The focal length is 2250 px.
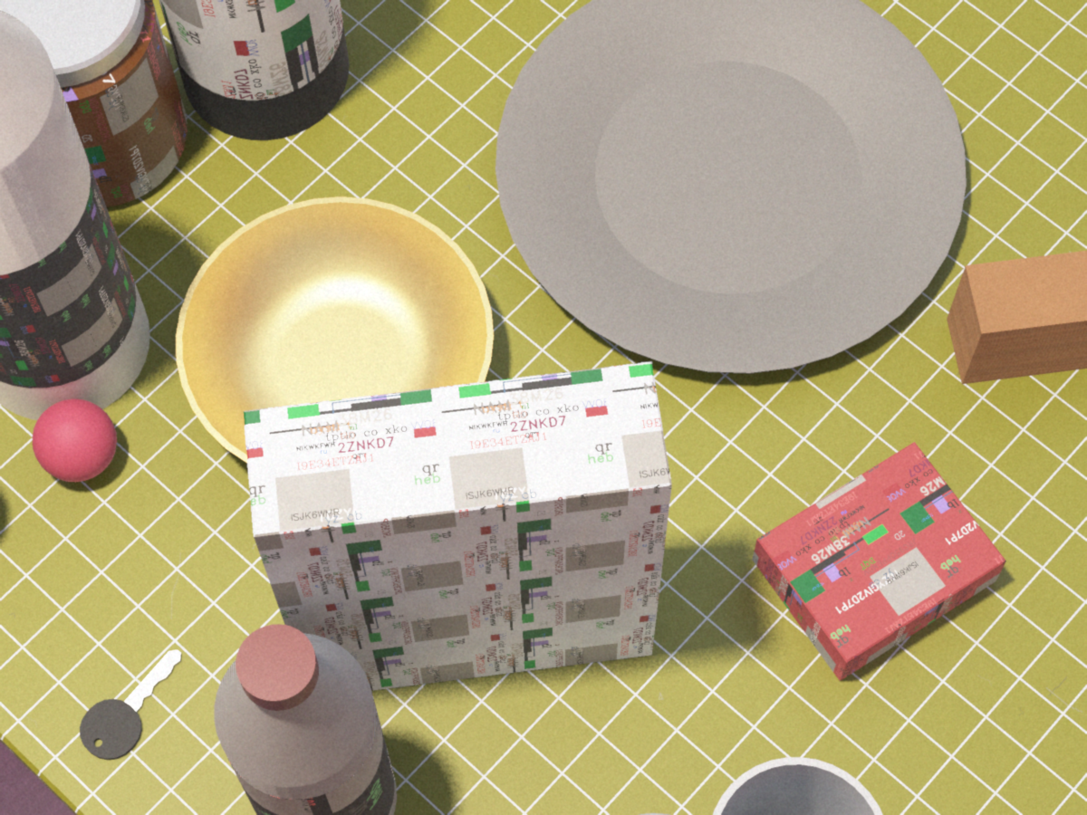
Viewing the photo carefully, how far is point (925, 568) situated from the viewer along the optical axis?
40.98 inches

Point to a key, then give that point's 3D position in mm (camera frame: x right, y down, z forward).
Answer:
(121,715), at (-195, 143, 1043)

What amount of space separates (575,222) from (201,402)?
21.1 centimetres

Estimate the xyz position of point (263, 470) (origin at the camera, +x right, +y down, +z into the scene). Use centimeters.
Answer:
(-10.7, 2.4, 86.4)

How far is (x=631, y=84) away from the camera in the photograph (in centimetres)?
117.7

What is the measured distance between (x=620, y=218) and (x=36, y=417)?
1.010ft

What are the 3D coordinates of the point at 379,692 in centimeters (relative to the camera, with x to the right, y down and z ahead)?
(-7.6, 13.3, 105.0)

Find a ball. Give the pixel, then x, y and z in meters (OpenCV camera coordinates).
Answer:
(74, 440), at (-0.221, 0.016, 1.061)

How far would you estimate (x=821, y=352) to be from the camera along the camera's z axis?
3.602ft

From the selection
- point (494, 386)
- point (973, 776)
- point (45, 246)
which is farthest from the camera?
point (973, 776)

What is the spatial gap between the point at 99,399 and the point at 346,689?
281mm

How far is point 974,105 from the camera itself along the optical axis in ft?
3.858

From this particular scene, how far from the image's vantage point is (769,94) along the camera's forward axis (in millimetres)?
1175

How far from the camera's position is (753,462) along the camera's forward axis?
3.593 feet

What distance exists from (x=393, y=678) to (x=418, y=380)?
15.6 centimetres

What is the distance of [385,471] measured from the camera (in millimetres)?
864

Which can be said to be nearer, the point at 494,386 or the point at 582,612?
the point at 494,386

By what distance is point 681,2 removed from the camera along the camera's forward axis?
118.6 centimetres

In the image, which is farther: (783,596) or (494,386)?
(783,596)
